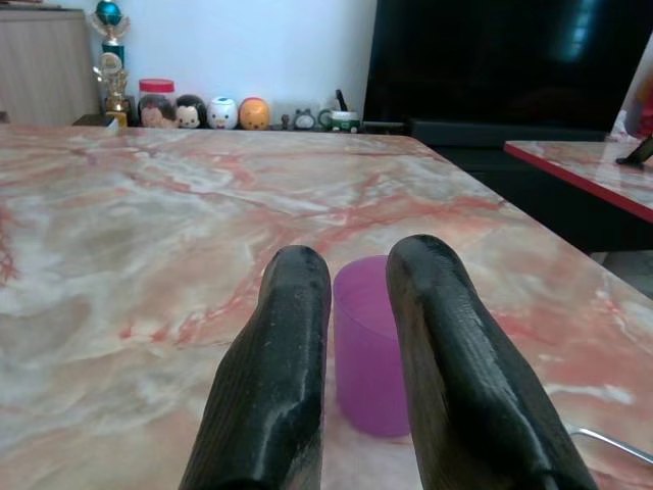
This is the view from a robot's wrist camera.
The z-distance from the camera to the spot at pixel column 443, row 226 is 49.2 centimeters.
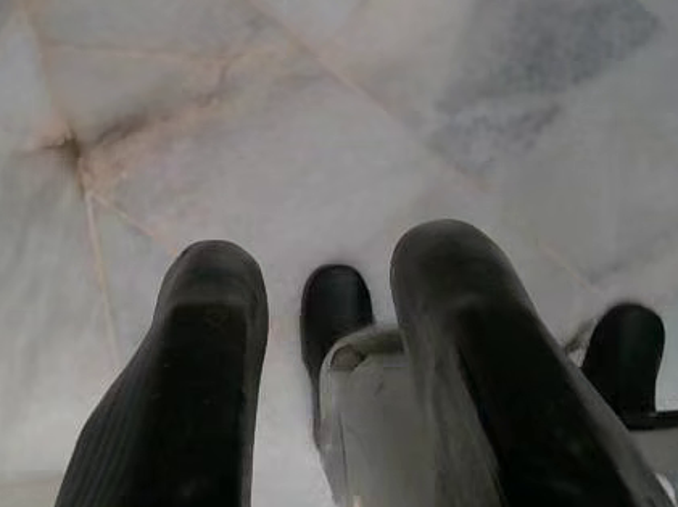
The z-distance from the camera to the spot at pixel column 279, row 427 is 65.3 centimeters.
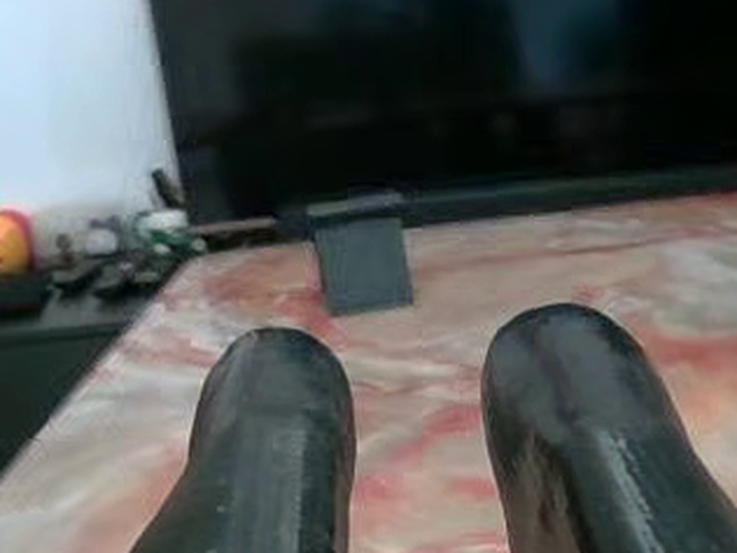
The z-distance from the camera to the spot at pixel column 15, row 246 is 160.8 centimeters.
